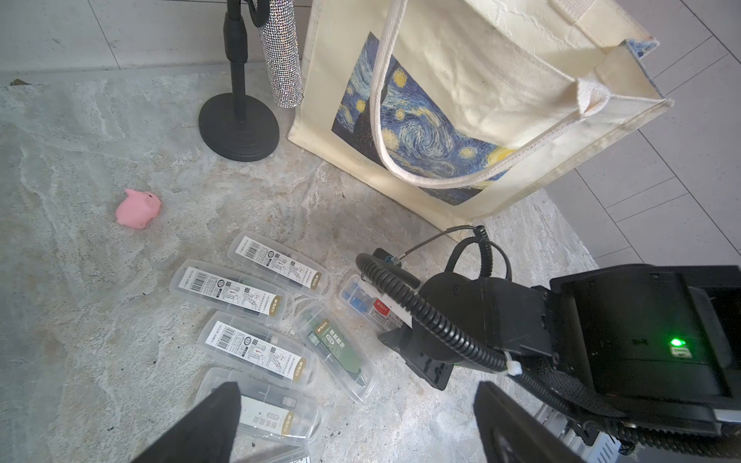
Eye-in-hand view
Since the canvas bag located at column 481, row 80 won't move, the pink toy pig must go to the right in the image to meet it.
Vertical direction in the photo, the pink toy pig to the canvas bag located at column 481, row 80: up.
